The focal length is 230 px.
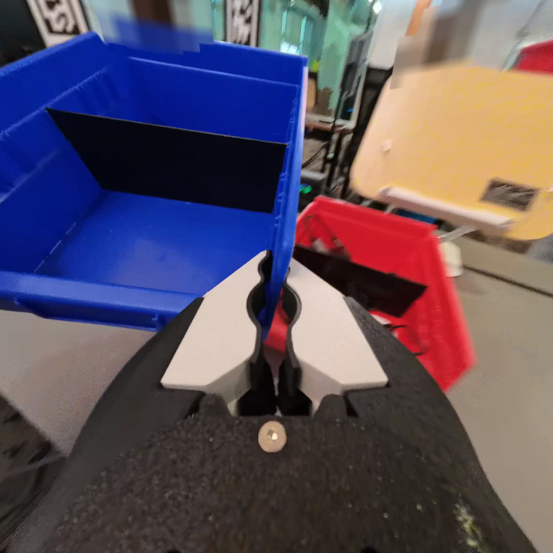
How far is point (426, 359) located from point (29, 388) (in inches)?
16.23

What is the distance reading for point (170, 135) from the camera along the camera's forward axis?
19.0cm

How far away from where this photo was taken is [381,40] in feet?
14.816

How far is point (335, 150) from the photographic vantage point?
2456 millimetres

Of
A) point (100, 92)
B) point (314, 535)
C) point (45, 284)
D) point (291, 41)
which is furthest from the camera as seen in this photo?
point (291, 41)

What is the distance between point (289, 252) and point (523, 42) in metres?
6.951

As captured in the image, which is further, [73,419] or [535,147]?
[535,147]

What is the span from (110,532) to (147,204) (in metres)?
0.256

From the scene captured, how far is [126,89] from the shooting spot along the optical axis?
0.261 meters

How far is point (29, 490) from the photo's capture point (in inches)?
21.30

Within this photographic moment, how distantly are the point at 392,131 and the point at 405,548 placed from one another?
53.6 cm

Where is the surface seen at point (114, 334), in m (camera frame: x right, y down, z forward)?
(-0.201, 0.072, 0.288)

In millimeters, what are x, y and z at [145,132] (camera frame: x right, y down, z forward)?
(-107, -118, 189)

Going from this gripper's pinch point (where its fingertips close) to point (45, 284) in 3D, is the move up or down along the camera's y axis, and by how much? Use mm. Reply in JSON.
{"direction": "down", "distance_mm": 20}

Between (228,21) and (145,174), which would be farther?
(228,21)

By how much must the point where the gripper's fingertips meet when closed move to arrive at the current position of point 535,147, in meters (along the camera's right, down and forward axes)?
(0.409, -0.188, 0.214)

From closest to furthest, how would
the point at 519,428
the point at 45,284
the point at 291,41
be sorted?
the point at 45,284
the point at 519,428
the point at 291,41

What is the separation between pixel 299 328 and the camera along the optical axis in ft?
0.265

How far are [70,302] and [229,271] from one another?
10.9cm

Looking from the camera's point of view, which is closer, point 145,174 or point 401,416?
point 401,416

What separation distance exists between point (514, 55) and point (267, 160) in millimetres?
6840

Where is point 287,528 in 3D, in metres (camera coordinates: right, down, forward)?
(0.002, 0.042, 0.038)

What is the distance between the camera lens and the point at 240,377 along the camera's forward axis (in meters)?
0.069

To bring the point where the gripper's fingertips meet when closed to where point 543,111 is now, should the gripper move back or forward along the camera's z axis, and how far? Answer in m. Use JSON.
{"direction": "forward", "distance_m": 0.207}

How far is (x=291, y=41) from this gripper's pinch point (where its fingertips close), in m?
6.845

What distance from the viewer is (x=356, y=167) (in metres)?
0.453

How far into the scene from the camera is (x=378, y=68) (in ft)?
4.430
